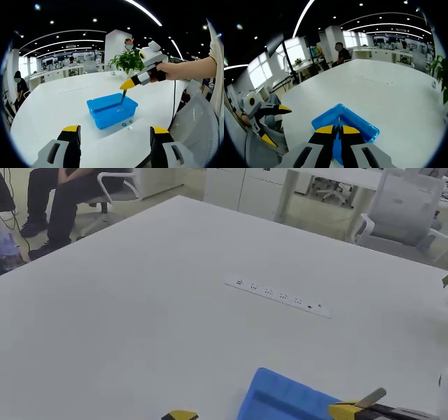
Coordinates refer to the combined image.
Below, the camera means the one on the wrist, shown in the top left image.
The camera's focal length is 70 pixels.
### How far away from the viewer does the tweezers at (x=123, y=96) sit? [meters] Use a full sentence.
Relative to the camera, the tweezers at (x=123, y=96) sits at a depth of 0.253 m.

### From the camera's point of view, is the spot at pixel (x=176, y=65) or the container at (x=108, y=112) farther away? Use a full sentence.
Between the container at (x=108, y=112) and the spot at pixel (x=176, y=65), the more distant from the lens is the container at (x=108, y=112).

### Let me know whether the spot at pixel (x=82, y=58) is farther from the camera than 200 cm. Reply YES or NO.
YES

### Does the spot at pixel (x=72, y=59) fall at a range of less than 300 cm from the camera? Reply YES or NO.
NO

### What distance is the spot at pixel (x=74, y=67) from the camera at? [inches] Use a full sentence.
In camera coordinates, the spot at pixel (x=74, y=67) has a depth of 99.5 in.

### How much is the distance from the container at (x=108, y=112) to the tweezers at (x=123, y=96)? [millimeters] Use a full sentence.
The segment joining the container at (x=108, y=112) and the tweezers at (x=123, y=96) has a length of 100 mm.

